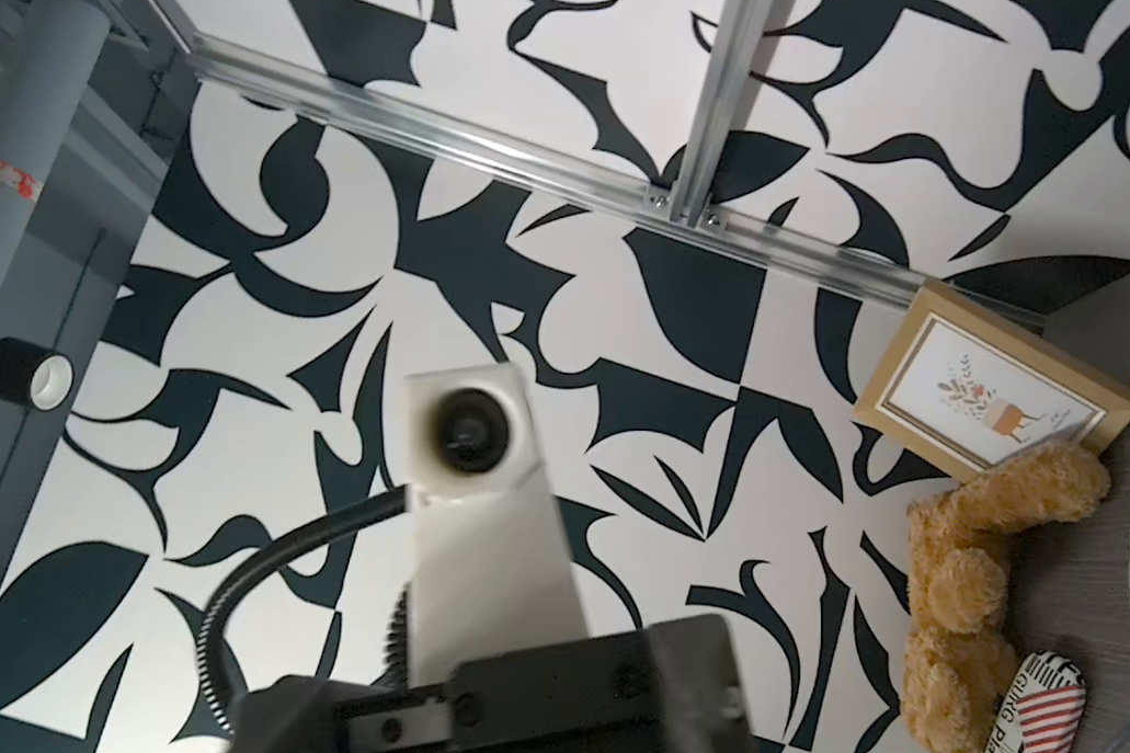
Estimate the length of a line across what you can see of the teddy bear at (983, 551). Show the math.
Real size: about 24.8 cm
Edge pixels: (904, 718), (1033, 447)
Size in pixels = sqrt((1033 - 904)^2 + (718 - 447)^2) = 300 px
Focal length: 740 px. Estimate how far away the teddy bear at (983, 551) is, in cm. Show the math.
Depth = focal length * real size / size in pixels = 740 * 24.8 / 300 = 61.2 cm
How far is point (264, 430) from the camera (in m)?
0.727
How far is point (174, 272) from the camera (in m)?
0.737
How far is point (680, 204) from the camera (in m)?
0.738
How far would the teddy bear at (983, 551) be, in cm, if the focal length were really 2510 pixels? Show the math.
Depth = focal length * real size / size in pixels = 2510 * 24.8 / 300 = 207.5 cm
